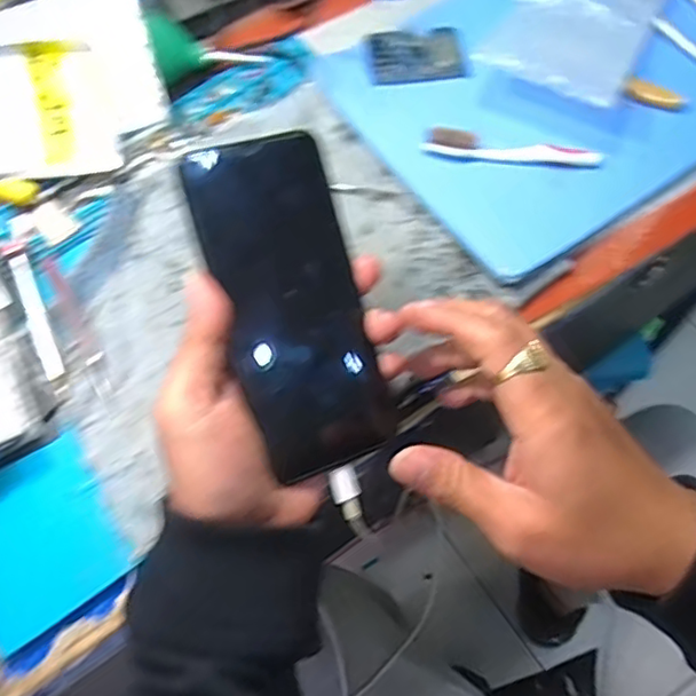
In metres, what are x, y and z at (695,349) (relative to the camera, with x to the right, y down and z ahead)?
(0.640, 0.003, 1.243)

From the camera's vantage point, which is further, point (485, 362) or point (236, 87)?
point (236, 87)

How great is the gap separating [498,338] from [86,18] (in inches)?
13.02

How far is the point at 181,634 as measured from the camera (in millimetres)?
286

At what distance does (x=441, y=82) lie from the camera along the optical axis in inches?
17.58

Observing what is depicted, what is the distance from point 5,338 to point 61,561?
0.428ft

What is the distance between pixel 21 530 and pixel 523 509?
0.257 m

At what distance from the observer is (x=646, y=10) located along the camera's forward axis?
45.7 cm

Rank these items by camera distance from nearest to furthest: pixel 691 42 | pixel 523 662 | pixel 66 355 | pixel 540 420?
pixel 540 420, pixel 66 355, pixel 691 42, pixel 523 662

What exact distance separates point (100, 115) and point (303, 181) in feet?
0.616

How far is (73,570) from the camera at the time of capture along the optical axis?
0.350 meters

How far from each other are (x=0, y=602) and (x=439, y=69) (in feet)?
1.353

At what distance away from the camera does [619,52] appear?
432mm

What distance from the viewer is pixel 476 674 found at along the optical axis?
1002 mm

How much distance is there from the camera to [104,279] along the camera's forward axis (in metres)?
0.411

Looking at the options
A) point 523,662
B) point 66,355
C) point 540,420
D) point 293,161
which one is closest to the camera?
point 540,420

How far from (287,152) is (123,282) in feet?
0.494

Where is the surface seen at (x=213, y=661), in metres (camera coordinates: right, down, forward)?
(-0.056, 0.130, 0.280)

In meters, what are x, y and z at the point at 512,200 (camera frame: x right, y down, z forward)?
(0.098, -0.088, 0.402)

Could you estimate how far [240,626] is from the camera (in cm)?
28.8

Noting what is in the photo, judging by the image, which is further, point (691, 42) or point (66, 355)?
point (691, 42)

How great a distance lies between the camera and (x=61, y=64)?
0.422 meters

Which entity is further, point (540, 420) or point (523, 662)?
point (523, 662)
